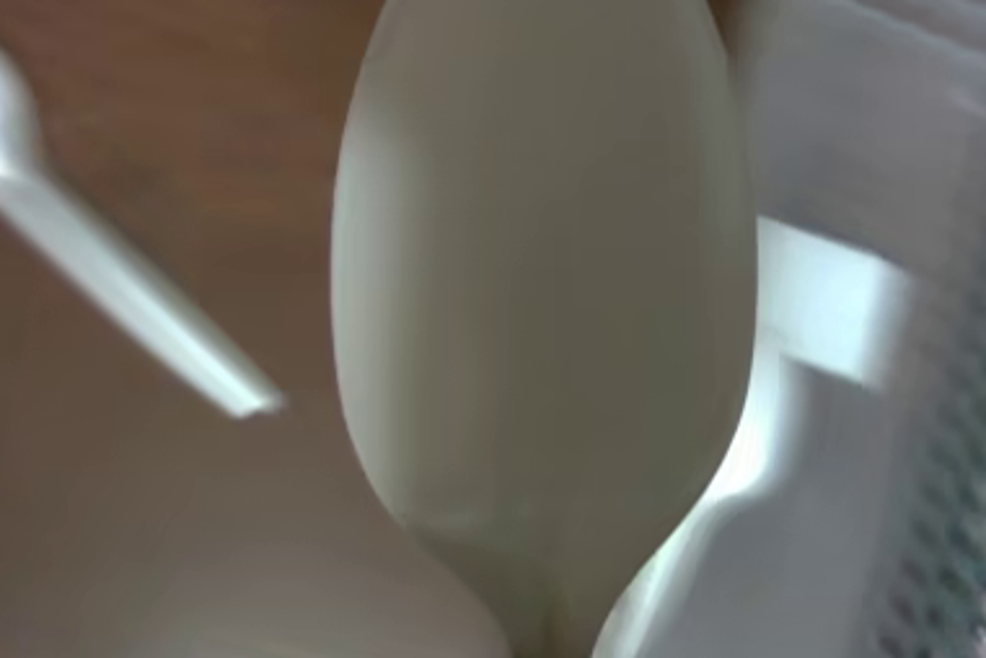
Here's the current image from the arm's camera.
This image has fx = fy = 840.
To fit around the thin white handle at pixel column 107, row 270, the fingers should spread 2 centimetres.
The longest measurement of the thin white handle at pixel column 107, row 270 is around 11 centimetres.
